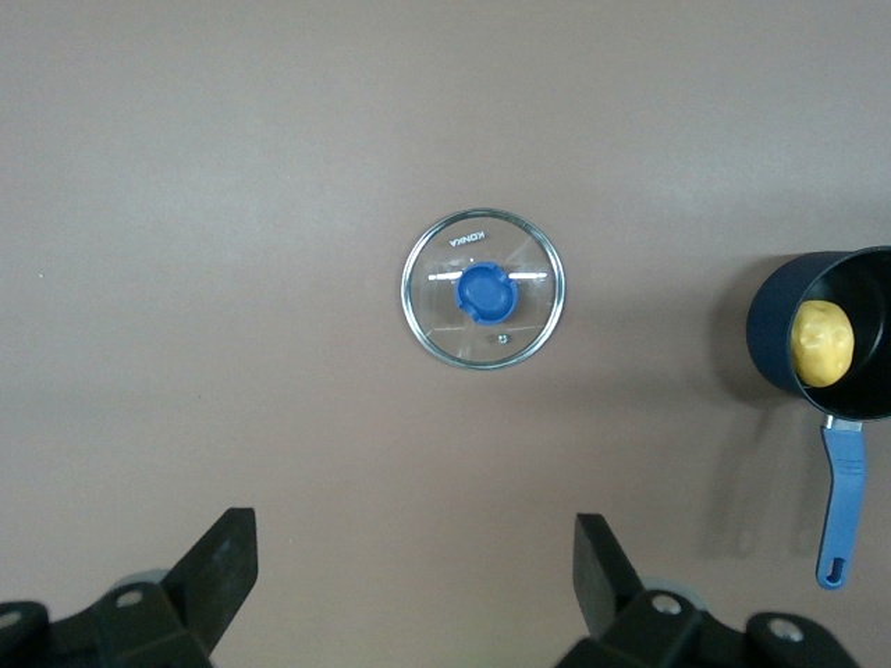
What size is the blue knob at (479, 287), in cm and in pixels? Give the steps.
Real span: about 6.3 cm
Endpoints: (463, 271), (508, 316)
Span in the image = sqrt((508 - 463)^2 + (316 - 271)^2) = 64 px
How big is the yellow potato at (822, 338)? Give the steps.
Real span: about 8.7 cm
Endpoints: (822, 301), (822, 386)
Span in the image = 386 - 301 = 85 px
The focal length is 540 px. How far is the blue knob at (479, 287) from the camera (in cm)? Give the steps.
Distance from the camera = focal length * real span / span in the image = 540 * 6.3 / 64 = 53.2 cm
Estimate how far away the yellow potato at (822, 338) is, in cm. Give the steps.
Distance from the camera = focal length * real span / span in the image = 540 * 8.7 / 85 = 55.3 cm
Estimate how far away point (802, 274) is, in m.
0.53
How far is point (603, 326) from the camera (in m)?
0.59
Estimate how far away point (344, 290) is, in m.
0.58
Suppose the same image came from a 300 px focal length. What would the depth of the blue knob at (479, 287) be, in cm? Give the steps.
Distance from the camera = focal length * real span / span in the image = 300 * 6.3 / 64 = 29.5 cm
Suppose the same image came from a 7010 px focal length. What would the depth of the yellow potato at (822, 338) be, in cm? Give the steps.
Distance from the camera = focal length * real span / span in the image = 7010 * 8.7 / 85 = 717.5 cm
